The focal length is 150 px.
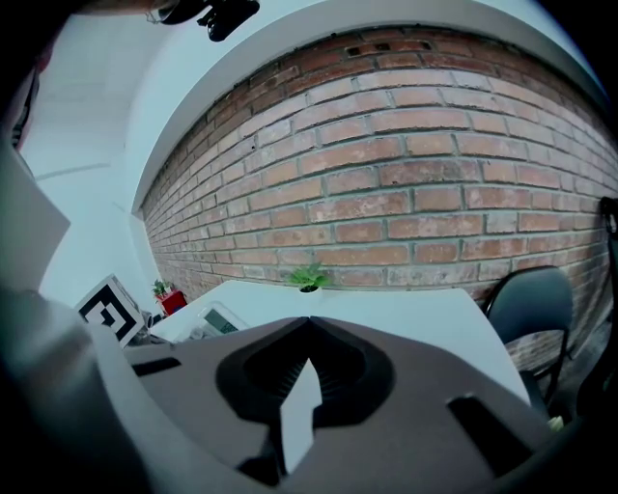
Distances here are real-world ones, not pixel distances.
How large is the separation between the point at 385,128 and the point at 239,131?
412 millimetres

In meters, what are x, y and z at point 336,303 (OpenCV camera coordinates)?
(0.065, 0.141, 0.336)

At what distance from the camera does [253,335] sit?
0.243ft

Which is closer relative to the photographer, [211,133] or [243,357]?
[243,357]

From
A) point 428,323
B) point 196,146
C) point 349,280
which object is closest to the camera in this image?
point 428,323

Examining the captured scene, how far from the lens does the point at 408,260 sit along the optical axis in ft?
0.963

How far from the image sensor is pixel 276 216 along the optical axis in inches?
15.56

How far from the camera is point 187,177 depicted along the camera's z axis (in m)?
0.524

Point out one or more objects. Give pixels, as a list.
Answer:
- calculator [217,321]

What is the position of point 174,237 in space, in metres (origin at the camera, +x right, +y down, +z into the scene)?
(-0.875, -0.048, 0.744)

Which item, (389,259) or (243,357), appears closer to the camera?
(243,357)

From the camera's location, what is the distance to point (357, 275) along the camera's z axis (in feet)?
1.156

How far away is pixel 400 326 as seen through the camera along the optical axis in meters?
0.225

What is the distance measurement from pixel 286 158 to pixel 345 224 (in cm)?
22.3

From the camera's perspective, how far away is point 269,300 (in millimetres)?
396

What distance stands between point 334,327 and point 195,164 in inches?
29.66

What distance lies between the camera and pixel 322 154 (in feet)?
0.992

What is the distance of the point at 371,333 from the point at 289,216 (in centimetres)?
34.2
